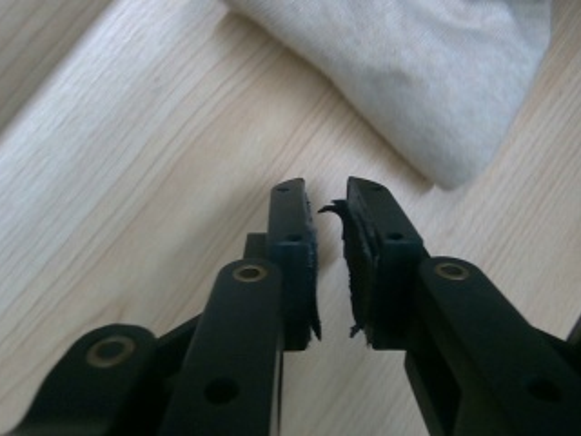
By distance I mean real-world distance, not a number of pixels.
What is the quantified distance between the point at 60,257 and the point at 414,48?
0.362ft

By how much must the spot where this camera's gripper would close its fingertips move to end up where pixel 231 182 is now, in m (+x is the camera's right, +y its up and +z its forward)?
(-0.024, 0.006, 0.006)

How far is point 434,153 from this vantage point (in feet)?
0.373

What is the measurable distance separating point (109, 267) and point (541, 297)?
0.448 ft

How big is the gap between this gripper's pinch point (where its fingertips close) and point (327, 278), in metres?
0.025

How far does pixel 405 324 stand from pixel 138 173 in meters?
0.079

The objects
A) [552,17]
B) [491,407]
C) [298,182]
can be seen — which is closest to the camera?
[491,407]

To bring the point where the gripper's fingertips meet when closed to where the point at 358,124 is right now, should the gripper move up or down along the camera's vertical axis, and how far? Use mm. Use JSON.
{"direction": "up", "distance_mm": 24}

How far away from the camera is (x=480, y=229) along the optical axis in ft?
0.415

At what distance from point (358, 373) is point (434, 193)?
61mm

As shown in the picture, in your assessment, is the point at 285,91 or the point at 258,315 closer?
the point at 258,315

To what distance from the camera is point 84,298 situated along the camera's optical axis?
0.350 feet

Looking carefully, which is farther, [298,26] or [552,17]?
[552,17]

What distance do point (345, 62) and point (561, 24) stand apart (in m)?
0.085

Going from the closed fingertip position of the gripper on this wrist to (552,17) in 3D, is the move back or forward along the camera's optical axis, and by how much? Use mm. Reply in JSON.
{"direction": "forward", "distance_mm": 24}

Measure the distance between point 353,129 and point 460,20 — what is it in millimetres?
41

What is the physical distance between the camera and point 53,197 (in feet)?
0.346

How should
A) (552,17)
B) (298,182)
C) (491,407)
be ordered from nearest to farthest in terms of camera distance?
1. (491,407)
2. (298,182)
3. (552,17)

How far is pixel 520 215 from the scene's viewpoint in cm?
12.9

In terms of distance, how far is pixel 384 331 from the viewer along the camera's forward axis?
0.262ft

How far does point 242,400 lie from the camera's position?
0.160 ft

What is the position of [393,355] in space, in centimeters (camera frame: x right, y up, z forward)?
(3.2, -4.3, 12.1)

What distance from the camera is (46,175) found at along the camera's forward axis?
0.105 meters

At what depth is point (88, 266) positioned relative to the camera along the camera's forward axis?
0.351 ft

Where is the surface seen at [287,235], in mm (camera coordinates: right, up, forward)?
(0, -3, 78)

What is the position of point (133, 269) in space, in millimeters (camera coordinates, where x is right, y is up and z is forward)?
(-43, -14, 109)

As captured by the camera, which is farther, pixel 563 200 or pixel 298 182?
pixel 563 200
